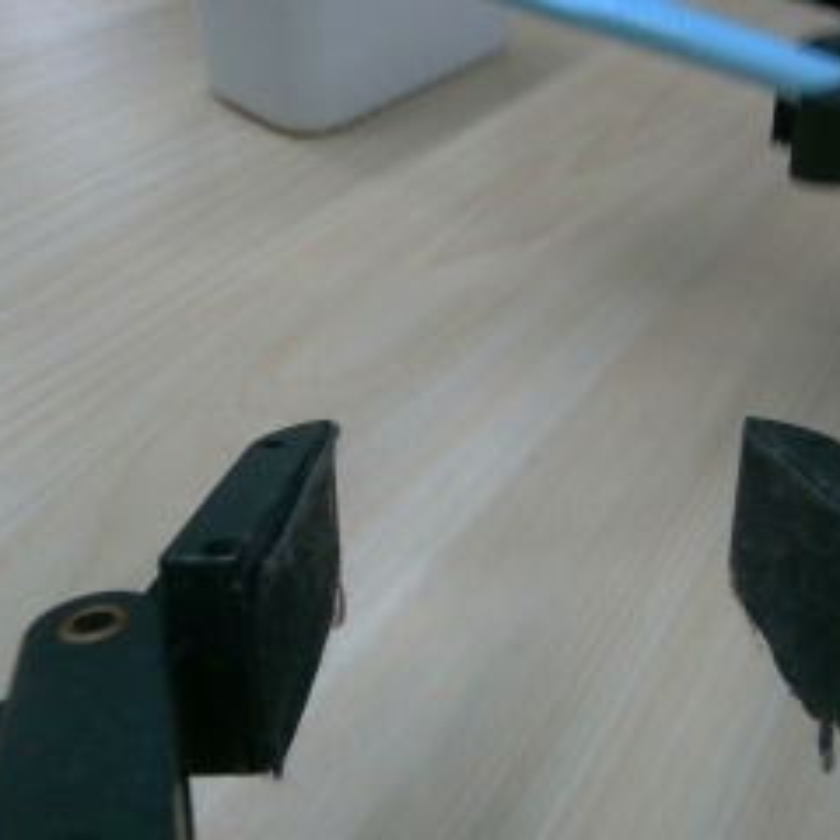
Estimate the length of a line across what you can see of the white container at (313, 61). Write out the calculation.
True size ~ 11.1 cm
Edge pixels: (208, 66), (467, 66)
Apparent size = 467 - 208 = 259 px
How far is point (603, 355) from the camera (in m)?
0.232
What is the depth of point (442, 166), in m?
0.293
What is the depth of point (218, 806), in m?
0.140
